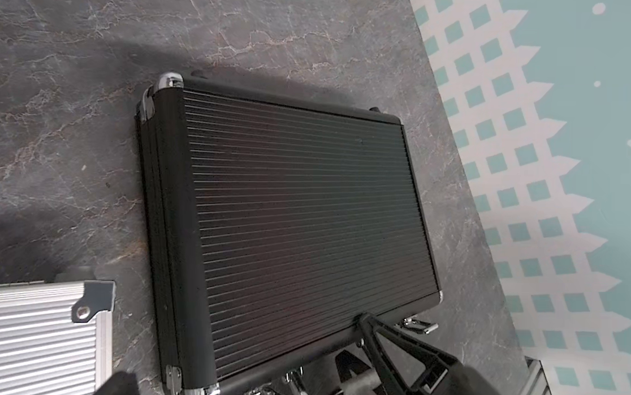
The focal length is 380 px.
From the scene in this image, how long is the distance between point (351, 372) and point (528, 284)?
50.5 centimetres

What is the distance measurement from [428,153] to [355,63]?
0.190 m

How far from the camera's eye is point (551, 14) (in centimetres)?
61.4

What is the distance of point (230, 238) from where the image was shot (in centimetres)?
26.3

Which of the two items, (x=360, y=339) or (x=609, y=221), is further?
(x=609, y=221)

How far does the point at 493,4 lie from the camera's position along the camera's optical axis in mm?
665

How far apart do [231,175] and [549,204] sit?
0.597 metres

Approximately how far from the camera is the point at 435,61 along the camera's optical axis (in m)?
0.751

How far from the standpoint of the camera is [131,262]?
0.269 m

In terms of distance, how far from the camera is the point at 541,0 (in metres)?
0.620

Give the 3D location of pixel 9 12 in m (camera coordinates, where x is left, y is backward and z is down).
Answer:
(0.213, -0.245, -0.120)

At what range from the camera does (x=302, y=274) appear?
0.988ft

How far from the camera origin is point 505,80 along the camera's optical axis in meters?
0.675

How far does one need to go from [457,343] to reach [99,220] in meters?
0.481

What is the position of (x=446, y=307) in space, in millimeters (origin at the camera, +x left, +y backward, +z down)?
(-183, -553, 142)

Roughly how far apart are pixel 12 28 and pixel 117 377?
27.2 cm

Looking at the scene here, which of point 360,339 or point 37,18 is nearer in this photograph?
point 37,18

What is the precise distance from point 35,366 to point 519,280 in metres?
0.742

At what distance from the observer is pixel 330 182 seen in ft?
1.146

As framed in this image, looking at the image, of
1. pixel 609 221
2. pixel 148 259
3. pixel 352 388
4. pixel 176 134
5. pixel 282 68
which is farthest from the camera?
pixel 609 221

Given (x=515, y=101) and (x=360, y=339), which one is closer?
(x=360, y=339)

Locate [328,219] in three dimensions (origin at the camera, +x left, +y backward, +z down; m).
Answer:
(-0.011, -0.336, 0.017)

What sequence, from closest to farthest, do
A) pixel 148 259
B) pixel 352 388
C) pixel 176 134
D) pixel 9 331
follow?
pixel 9 331
pixel 176 134
pixel 148 259
pixel 352 388
